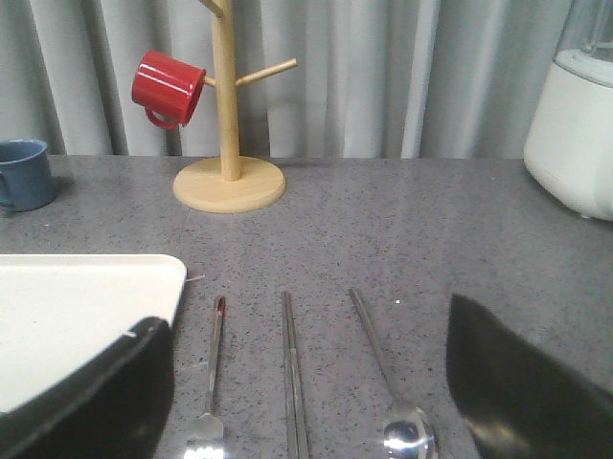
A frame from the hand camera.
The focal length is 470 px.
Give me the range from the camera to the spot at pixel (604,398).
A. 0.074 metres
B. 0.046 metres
A
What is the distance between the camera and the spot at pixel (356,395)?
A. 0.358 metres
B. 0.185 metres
A
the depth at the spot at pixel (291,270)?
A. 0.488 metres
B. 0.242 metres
A
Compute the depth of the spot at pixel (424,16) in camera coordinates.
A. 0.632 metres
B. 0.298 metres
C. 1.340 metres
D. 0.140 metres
A
